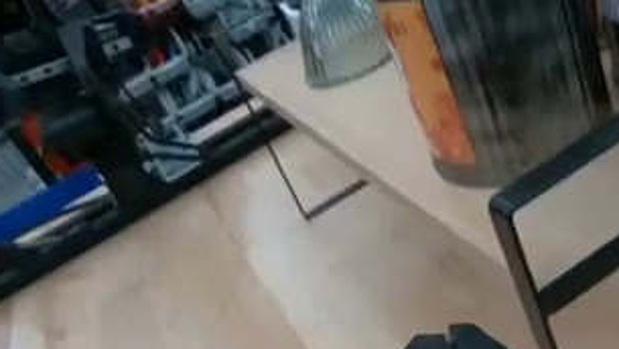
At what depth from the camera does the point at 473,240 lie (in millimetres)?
225

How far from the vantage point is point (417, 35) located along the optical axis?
22.8cm

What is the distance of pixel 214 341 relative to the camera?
513 mm

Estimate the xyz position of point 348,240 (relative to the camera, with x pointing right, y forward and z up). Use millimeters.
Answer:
(34, 549, -56)

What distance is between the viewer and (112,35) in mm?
615

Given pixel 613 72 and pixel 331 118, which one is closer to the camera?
pixel 613 72

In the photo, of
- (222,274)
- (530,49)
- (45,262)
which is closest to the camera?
(530,49)

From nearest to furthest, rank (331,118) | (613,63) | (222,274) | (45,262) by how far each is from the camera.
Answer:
(613,63), (331,118), (222,274), (45,262)

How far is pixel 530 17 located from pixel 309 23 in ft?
0.758

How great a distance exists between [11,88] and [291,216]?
25.3 centimetres

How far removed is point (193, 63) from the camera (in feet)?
8.264

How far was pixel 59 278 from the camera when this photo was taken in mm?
754

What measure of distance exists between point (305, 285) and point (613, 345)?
0.252m

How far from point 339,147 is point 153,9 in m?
2.240

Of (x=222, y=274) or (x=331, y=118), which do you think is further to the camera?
(x=222, y=274)

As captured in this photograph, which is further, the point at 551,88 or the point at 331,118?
the point at 331,118

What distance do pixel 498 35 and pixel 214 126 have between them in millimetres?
718

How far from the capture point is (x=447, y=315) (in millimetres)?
415

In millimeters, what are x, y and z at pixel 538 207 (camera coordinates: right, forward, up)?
(80, 222, -12)

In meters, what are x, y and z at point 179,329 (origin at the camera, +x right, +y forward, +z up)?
(-0.106, 0.551, -0.130)

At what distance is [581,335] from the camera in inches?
13.74

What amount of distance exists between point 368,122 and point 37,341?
45.1cm

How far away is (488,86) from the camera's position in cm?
22.5
